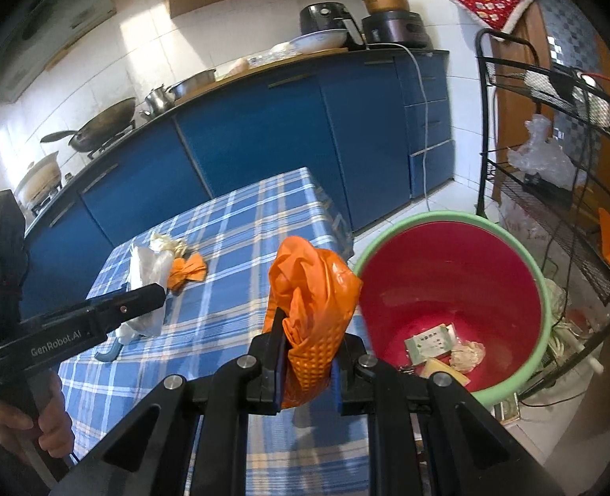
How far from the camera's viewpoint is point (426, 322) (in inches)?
16.71

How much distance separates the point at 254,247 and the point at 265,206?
0.112 metres

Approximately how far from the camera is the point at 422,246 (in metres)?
0.323

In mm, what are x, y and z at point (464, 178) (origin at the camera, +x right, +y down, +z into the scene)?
(940, -415, 1173)

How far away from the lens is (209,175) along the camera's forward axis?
2.379 ft

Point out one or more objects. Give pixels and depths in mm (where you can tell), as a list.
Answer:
- orange glove [313, 311]: 88 mm
- red bin [480, 281]: 305 mm
- black wire rack [482, 132]

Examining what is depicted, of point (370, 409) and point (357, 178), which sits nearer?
point (370, 409)

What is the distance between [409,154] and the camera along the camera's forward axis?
3.431ft

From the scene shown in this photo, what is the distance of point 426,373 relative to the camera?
0.330 m

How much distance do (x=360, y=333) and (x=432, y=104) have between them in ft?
4.121

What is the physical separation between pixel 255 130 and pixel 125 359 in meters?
0.718

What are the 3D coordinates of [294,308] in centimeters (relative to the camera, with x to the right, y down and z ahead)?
(-0.4, 2.3, 9.1)

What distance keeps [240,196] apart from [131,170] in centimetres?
44.2

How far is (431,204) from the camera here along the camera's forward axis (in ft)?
3.888

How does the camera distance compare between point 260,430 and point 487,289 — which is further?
point 487,289

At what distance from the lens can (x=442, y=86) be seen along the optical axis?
3.007 feet

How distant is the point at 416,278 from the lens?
0.360 metres

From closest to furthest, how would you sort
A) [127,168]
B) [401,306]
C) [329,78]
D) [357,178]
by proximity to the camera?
[401,306] < [127,168] < [329,78] < [357,178]
